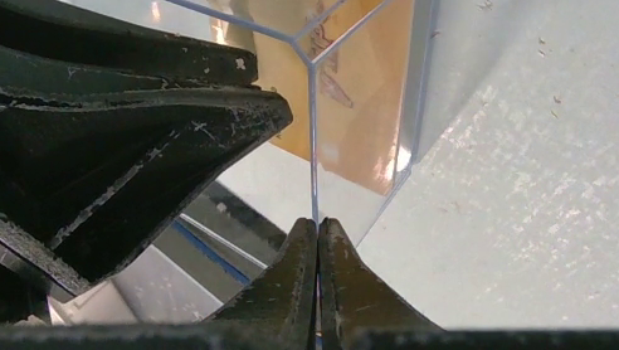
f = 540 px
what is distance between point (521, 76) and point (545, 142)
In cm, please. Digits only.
2.3
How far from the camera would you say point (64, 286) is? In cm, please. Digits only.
14.8
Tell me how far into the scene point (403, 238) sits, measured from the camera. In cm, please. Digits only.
23.3
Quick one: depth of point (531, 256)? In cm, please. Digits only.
19.3
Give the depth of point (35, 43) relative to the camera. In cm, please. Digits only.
14.6
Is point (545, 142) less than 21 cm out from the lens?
Yes.
